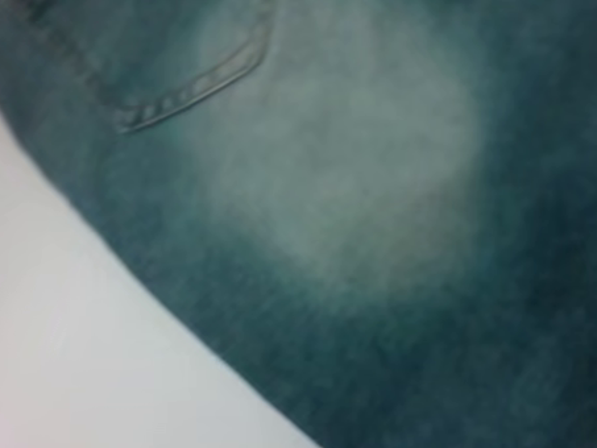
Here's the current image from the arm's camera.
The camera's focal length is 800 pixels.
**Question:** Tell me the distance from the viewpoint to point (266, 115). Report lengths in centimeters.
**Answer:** Looking through the camera, point (266, 115) is about 30.4 centimeters away.

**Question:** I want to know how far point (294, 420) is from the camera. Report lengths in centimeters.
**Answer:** The range from the camera to point (294, 420) is 25.4 centimeters.

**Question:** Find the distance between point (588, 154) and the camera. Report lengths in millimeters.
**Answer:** The range from the camera to point (588, 154) is 229 millimeters.

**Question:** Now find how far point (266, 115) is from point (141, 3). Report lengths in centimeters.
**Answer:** The Euclidean distance from point (141, 3) to point (266, 115) measures 10.0 centimeters.

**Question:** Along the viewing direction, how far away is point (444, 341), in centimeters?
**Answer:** Point (444, 341) is at a depth of 23.5 centimeters.

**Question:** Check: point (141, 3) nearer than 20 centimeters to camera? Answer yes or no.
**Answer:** no

